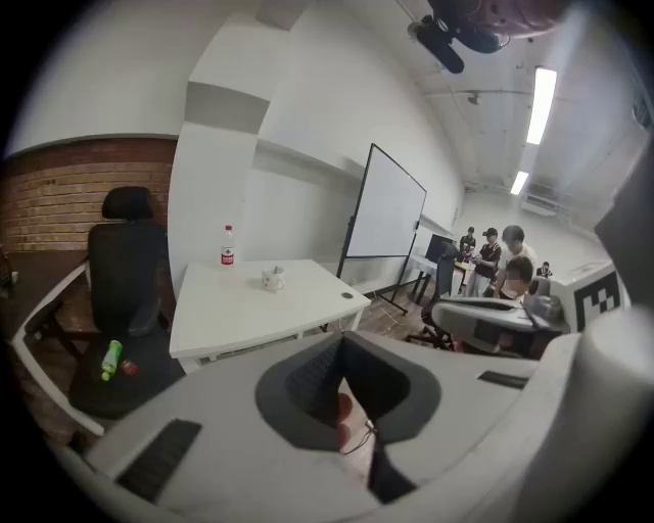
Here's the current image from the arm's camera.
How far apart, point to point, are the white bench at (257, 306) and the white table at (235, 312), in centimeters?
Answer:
It comes to 8.0 cm.
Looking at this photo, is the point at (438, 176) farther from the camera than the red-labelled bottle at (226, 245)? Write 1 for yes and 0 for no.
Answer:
1
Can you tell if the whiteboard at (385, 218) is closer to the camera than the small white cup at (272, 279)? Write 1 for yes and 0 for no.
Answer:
0
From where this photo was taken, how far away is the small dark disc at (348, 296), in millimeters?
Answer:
Close to 780 mm.
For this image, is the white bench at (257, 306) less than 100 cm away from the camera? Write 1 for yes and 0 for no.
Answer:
1
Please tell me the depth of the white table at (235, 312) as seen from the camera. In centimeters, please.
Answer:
46.8 cm or so.
